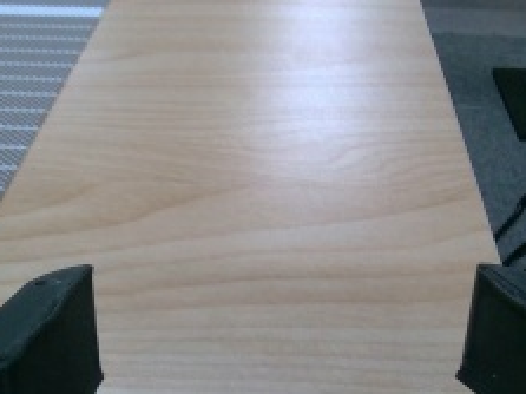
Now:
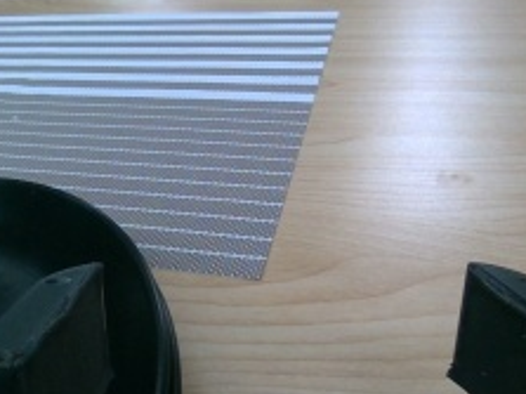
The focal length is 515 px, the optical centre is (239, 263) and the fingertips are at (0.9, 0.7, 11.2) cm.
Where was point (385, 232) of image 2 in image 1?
[146, 153]
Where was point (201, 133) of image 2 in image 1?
out of view
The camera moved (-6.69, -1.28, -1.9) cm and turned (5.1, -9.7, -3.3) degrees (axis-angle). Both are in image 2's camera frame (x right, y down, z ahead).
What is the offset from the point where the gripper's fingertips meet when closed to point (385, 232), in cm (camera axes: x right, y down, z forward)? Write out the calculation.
Same point in image 1: (146, 153)
Lens distortion: small
With the camera's turn undone = (146, 153) rotated by (-5.1, 9.7, 3.3) degrees = (240, 199)
Shift in x = 240 - 385 = -145 px
Pixels from centre = 240 - 239 = 1 px
Depth = (focal length * move right - pixels from centre * move ahead) / shift = (515 * (-6.69) - 1 * (-1.9)) / (-145) = (-3445.35 - (-1.9)) / (-145) = -3443.45 / (-145) = 23.7 cm
Right of the camera = (x - centre x) * depth / focal length = (385 - 239) * 23.7 / 515 = 6.7 cm
Down from the camera = (y - centre y) * depth / focal length = (232 - 263) * 23.7 / 515 = -1.4 cm
From the fingertips = (right, down, depth) - fingertips = (6.7, -1.4, 23.7) - (0.9, 0.7, 11.2) = (5.8, -2.1, 12.5) cm
Between the fingers? no
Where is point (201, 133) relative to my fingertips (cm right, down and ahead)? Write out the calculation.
Same point in image 1: out of view, so can't triangulate
Estimated depth: about 31.2 cm
Right of the camera = (x - centre x) * depth / focal length = (201 - 239) * 31.2 / 515 = -2.3 cm
Down from the camera = (y - centre y) * depth / focal length = (133 - 263) * 31.2 / 515 = -7.9 cm
From the fingertips = (right, down, depth) - fingertips = (-2.3, -7.9, 31.2) - (0.9, 0.7, 11.2) = (-3.2, -8.6, 20.0) cm
Between the fingers? no
